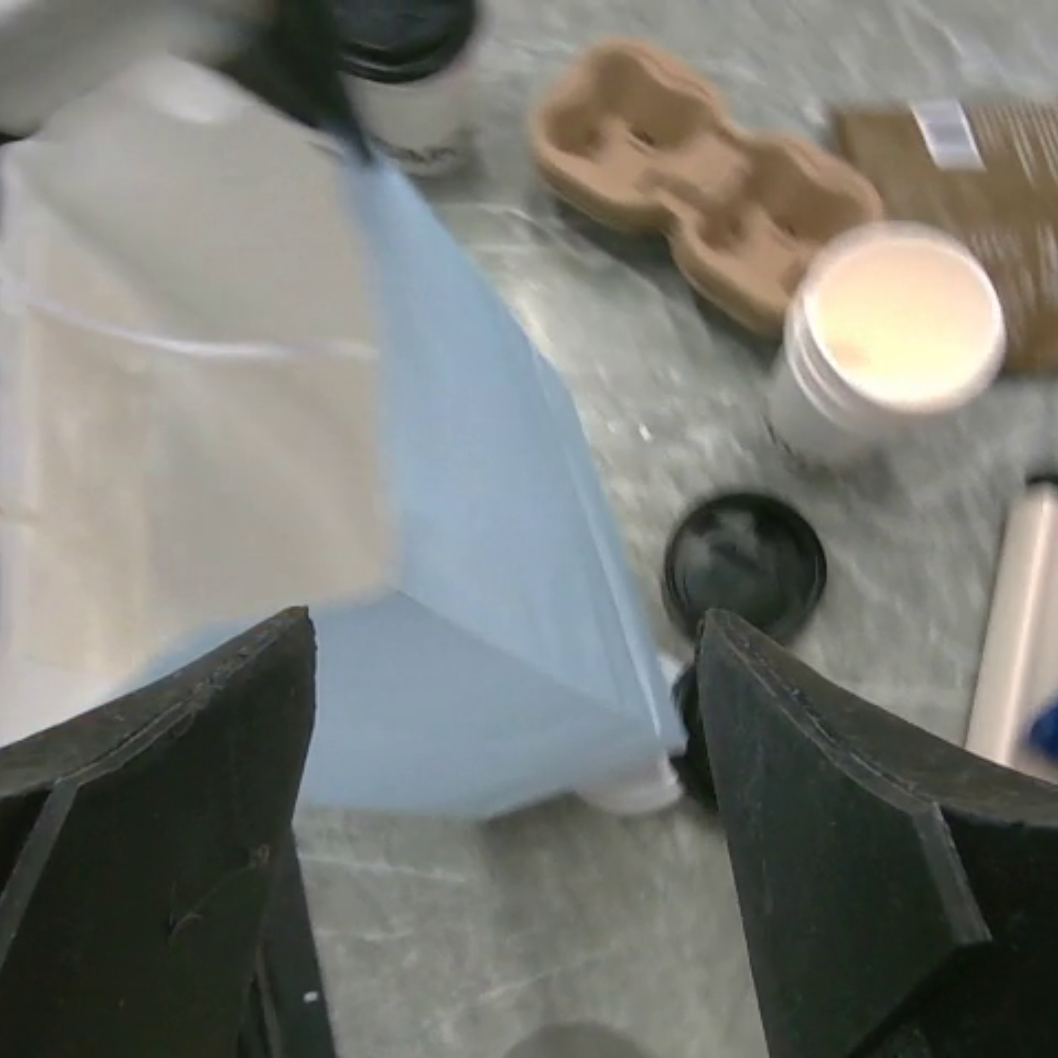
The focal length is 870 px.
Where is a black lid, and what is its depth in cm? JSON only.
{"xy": [743, 556], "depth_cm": 50.6}
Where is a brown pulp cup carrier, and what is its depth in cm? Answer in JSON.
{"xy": [635, 137], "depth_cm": 55.6}
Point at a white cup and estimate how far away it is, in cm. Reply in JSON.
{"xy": [895, 325], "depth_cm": 39.7}
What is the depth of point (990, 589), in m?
0.508
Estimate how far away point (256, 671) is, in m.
0.117
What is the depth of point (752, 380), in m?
0.540
